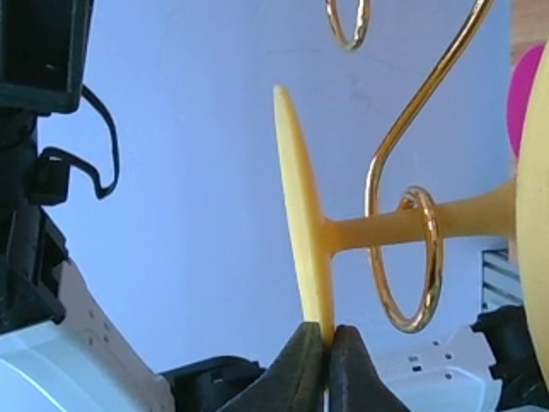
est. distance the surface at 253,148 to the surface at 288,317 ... 22 cm
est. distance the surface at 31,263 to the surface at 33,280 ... 1 cm
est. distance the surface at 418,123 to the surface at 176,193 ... 32 cm
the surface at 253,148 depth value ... 82 cm
